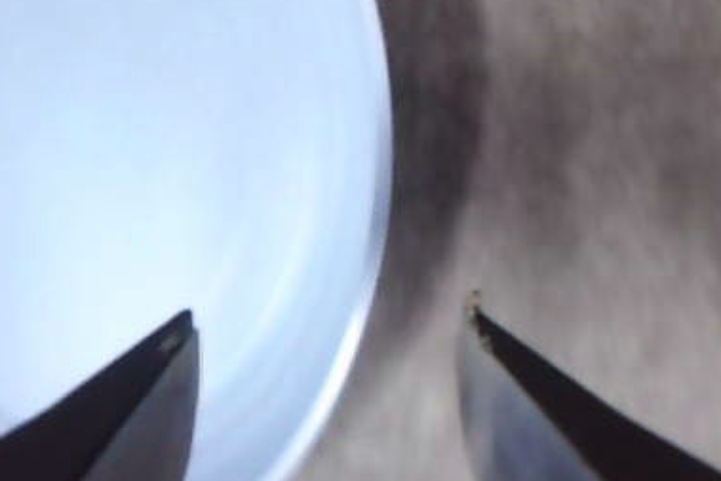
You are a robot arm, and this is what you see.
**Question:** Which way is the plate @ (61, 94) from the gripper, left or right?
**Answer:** left

